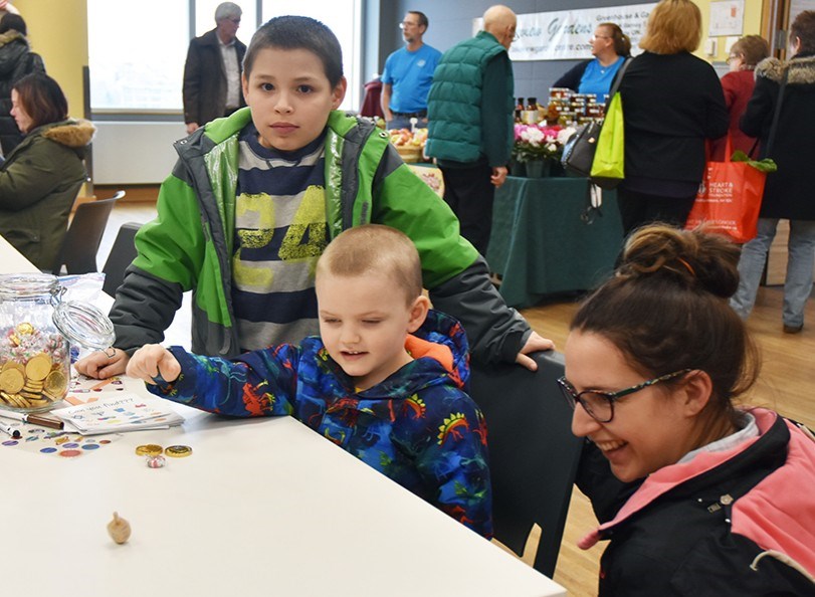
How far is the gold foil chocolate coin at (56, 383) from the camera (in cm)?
142.2
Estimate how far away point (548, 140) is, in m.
5.10
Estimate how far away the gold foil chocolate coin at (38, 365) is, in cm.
140.6
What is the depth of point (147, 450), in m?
1.24
